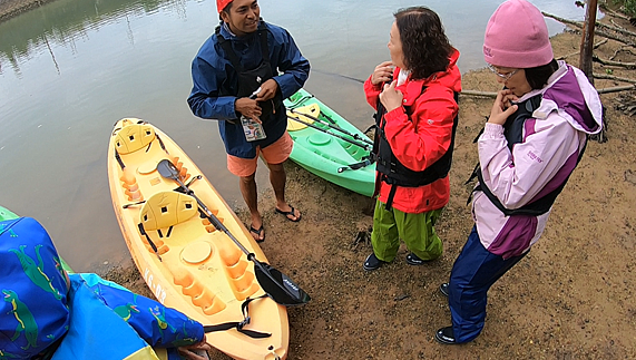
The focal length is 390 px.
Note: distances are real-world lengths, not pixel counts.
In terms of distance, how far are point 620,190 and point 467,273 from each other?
2.76 metres

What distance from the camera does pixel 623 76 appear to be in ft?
20.0

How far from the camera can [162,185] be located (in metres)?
3.84

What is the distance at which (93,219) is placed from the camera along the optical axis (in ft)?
15.7

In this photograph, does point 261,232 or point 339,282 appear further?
point 261,232

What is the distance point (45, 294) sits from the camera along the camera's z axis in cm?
104

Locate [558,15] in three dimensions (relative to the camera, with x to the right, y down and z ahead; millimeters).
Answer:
(5598, -3835, 9174)

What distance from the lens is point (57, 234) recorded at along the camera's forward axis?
4.63 metres

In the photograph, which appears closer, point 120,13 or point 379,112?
point 379,112

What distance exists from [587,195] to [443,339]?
2.33m

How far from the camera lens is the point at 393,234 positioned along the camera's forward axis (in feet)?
9.50

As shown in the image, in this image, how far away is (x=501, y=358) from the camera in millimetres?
2554

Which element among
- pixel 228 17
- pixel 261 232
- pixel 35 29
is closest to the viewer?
pixel 228 17

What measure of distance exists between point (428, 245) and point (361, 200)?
142 centimetres

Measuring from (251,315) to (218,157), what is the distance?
11.3ft

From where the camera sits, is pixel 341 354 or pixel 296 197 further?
pixel 296 197

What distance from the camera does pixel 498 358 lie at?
2.55 metres

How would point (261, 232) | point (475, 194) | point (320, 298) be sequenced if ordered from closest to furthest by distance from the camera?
point (475, 194)
point (320, 298)
point (261, 232)

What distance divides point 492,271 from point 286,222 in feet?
7.49

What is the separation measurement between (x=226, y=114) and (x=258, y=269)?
1.11 m

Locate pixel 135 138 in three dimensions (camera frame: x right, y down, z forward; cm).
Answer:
(-200, -45, 432)

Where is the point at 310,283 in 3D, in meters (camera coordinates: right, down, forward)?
(-0.06, 0.86, 3.27)

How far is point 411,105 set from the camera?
207 centimetres
